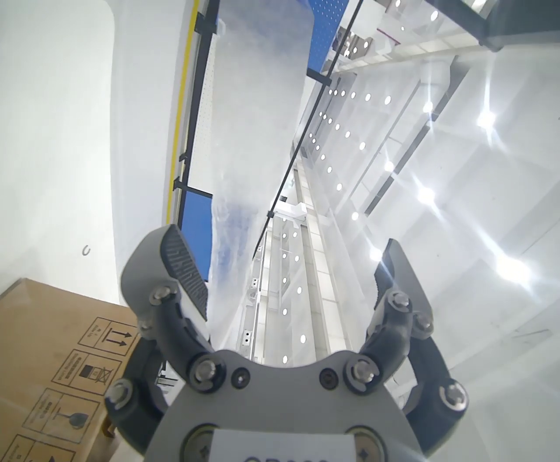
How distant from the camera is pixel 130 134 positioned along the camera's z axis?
132.6cm

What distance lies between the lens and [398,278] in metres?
0.09

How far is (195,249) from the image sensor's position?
3014mm

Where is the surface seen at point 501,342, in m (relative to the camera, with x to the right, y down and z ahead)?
(3.225, 1.653, 2.801)

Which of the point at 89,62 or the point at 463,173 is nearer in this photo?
the point at 89,62

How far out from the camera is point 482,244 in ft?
10.63

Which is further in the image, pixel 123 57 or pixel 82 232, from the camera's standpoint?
pixel 123 57

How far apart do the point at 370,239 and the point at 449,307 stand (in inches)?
89.90

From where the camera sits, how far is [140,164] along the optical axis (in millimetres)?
1575

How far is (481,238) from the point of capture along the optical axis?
325.6 cm

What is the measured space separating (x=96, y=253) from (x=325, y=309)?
5751mm

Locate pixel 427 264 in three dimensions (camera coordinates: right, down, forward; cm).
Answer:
(282.4, 65.9, 404.1)

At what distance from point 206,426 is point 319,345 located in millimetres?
5974

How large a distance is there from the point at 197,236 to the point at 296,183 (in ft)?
18.23

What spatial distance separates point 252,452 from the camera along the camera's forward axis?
0.146 ft

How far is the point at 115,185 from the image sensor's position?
4.465 ft

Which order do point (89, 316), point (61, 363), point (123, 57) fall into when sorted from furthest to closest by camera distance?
1. point (123, 57)
2. point (89, 316)
3. point (61, 363)

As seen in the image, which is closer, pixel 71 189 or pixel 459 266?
pixel 71 189

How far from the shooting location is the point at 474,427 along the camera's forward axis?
2.76m

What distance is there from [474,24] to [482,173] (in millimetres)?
4357

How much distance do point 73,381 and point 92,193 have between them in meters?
0.26

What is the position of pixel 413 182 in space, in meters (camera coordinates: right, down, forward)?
(2.828, -1.071, 4.501)

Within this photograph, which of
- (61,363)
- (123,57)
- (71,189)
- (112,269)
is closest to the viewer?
(61,363)
